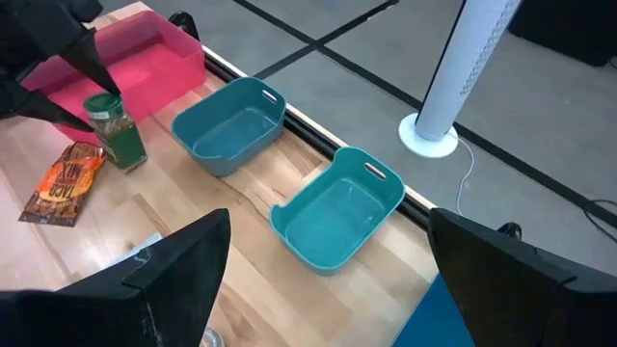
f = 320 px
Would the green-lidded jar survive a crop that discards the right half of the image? Yes.
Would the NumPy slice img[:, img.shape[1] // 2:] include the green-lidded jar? No.
